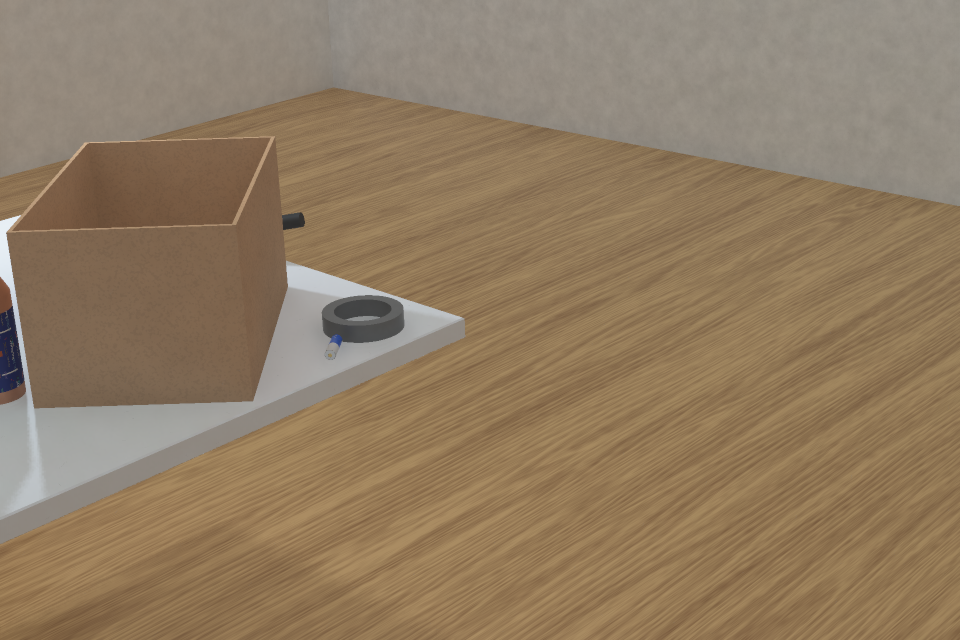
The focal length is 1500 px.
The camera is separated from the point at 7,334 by 1.77 m.
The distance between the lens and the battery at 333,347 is 1.88 m.
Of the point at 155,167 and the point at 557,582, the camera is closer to the point at 155,167.
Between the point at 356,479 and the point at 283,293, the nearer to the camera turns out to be the point at 283,293.
